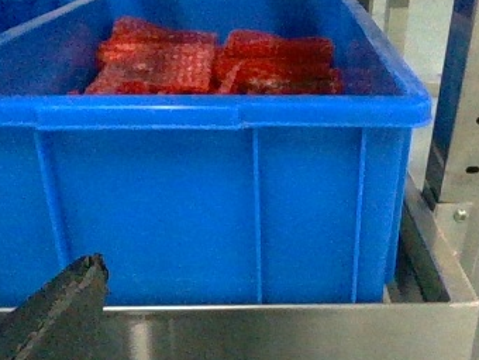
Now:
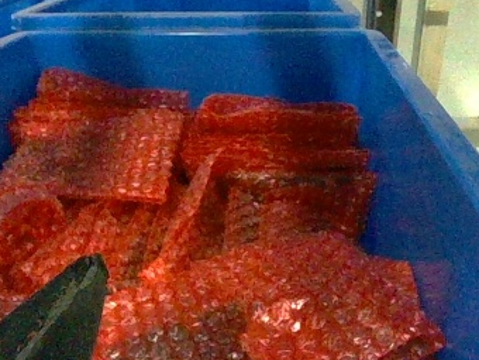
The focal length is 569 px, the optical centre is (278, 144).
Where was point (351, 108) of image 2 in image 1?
[327, 40]
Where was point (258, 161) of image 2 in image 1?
[265, 73]
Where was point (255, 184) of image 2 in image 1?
[264, 87]
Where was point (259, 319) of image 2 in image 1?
hidden
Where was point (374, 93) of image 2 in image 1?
[342, 29]
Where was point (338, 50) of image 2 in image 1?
[320, 5]
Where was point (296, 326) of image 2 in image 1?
hidden
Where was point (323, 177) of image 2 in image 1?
[308, 83]
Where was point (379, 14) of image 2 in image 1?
out of view
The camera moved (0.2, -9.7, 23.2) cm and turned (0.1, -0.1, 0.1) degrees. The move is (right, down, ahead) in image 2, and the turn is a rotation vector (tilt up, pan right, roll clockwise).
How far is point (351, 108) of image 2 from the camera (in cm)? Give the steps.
Match in image 1: (327, 40)
Lens distortion: small
With the camera's turn undone = (327, 40) rotated by (-0.1, 0.1, -0.1) degrees = (328, 41)
Parallax in y = 41 − 108 = -67 px
Pixels from centre = 41 − 144 = -103 px
Depth = (focal length × move down − pixels from centre × move ahead) / parallax = (569 × (-9.7) − (-103) × 23.2) / (-67) = (-5519.3 − (-2389.6)) / (-67) = -3129.7 / (-67) = 46.7 cm
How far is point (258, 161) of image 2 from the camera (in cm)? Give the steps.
Match in image 1: (265, 73)
Lens distortion: small
With the camera's turn undone = (265, 73) rotated by (-0.1, 0.1, -0.1) degrees = (266, 74)
Parallax in y = 74 − 161 = -87 px
Pixels from centre = 74 − 144 = -70 px
Depth = (focal length × move down − pixels from centre × move ahead) / parallax = (569 × (-9.7) − (-70) × 23.2) / (-87) = (-5519.3 − (-1624)) / (-87) = -3895.3 / (-87) = 44.8 cm
